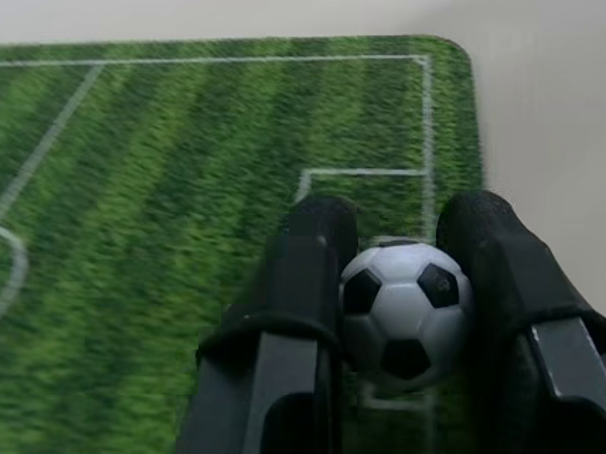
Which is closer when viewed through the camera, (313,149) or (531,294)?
(531,294)

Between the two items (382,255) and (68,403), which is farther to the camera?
(68,403)

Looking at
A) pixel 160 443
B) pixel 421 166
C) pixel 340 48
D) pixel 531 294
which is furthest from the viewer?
pixel 340 48

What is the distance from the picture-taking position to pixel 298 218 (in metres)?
0.084

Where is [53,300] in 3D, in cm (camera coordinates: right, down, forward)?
(-5.2, 1.5, 12.3)

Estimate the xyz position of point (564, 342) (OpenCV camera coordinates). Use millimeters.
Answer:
(29, 13, 60)

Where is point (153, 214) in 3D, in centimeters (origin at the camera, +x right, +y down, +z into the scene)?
(-3.4, -0.3, 13.4)

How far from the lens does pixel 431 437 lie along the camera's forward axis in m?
0.086

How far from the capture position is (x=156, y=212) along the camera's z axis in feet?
0.439

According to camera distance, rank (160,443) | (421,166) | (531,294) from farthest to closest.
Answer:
(421,166) > (160,443) > (531,294)

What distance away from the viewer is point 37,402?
11.0 centimetres

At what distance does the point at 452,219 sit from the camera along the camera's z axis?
0.091 metres

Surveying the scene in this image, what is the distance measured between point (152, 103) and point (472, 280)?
0.115m

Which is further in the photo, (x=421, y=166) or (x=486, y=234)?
(x=421, y=166)

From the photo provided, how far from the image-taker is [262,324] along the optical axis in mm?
64

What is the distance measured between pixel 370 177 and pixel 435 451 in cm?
6.6

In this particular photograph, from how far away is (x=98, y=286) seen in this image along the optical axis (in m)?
0.123

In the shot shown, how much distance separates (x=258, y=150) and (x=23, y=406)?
2.91 inches

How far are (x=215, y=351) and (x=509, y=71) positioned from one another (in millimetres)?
135

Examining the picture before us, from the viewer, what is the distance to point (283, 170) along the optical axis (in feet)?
0.449

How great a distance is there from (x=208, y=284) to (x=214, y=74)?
2.91 inches

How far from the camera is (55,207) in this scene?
140 millimetres
